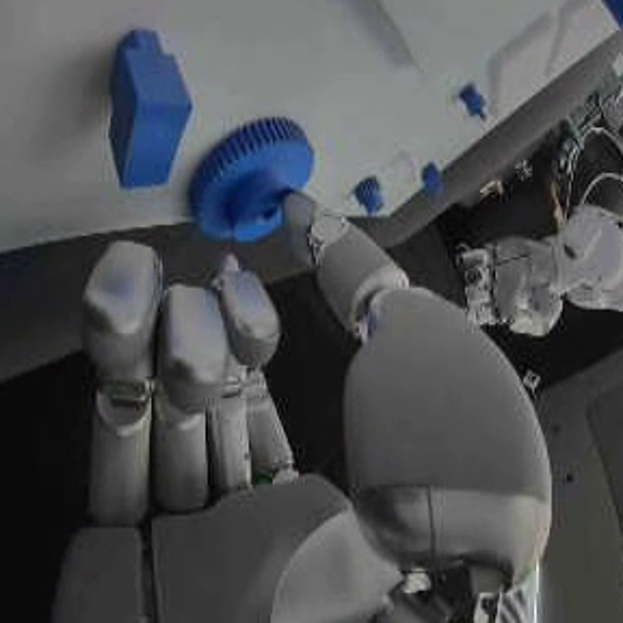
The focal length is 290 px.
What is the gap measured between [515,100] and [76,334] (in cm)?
41.5

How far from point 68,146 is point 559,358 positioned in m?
3.68

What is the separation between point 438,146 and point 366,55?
0.18m

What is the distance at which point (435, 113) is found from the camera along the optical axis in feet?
0.58

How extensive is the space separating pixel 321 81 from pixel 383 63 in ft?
0.10

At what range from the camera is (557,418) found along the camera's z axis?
2133mm

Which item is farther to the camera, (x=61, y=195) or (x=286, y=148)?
(x=286, y=148)

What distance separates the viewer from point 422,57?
0.339ft

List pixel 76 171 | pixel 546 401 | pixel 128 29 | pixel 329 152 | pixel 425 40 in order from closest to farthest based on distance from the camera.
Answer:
pixel 128 29
pixel 76 171
pixel 425 40
pixel 329 152
pixel 546 401

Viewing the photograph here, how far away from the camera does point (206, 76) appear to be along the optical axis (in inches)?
2.79

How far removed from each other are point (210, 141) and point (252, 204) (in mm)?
24

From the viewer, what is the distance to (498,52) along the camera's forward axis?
0.443ft

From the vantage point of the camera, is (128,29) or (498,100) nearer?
(128,29)

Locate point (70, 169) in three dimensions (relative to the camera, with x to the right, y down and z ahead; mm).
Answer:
(-72, -34, 65)

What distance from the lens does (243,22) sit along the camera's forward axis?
0.06 metres

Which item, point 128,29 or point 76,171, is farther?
point 76,171

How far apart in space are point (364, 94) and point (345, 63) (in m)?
0.03

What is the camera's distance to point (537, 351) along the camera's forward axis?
260.5 cm

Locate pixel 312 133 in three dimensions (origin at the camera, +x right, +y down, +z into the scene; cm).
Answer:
(0.1, -6.7, 12.7)

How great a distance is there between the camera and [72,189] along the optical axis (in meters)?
0.07

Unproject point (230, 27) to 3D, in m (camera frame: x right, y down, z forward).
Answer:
(-0.021, -0.060, 0.061)

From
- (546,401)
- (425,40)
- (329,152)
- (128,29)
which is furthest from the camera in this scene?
(546,401)

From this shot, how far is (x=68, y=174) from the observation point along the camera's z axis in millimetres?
65
